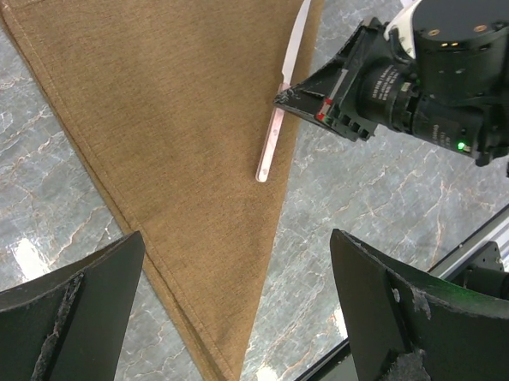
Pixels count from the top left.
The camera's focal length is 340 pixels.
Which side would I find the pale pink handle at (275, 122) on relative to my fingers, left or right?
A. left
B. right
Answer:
B. right
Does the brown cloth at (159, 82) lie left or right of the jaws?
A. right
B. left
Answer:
B. left
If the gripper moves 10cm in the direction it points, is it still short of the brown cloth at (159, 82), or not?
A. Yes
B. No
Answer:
A. Yes
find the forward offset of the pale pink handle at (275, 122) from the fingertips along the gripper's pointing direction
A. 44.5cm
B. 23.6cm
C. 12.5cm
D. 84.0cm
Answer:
B. 23.6cm
